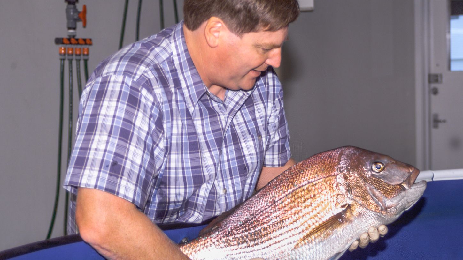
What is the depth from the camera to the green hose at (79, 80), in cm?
305.1
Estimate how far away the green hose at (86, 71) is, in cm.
306.2
